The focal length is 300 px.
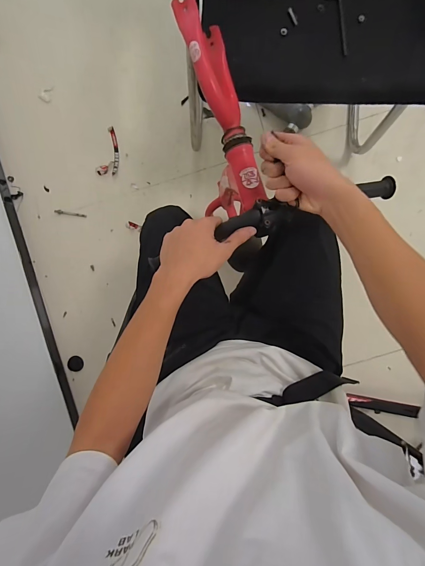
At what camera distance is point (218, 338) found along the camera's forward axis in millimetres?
536

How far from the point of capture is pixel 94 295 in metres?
1.049

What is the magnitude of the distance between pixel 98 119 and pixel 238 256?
0.709 m

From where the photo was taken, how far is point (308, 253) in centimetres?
60.3

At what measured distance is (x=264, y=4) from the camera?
57.8 centimetres

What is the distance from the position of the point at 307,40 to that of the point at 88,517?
795 mm

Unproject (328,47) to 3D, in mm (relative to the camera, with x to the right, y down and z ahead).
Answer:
(222, -452, 582)

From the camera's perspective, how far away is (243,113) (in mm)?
1040

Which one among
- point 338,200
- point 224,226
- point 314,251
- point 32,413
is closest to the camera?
point 338,200

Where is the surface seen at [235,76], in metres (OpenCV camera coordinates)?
(0.045, -0.421, 0.611)

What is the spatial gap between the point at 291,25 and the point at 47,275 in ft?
3.237

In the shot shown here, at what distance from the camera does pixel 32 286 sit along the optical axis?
0.998 m

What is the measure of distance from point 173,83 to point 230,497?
1112 millimetres

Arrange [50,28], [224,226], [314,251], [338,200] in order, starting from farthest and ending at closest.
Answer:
[50,28], [314,251], [224,226], [338,200]

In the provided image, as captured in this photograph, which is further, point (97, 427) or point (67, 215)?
point (67, 215)

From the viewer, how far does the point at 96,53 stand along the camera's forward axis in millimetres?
977

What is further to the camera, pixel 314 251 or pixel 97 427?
pixel 314 251

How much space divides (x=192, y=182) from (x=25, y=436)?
0.950 m

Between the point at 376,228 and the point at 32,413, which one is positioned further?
the point at 32,413

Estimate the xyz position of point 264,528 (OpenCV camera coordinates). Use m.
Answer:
(0.039, 0.188, 0.229)

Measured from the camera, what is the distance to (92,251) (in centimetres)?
103.0

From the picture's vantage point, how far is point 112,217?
1031mm

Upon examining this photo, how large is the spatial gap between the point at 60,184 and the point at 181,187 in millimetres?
422
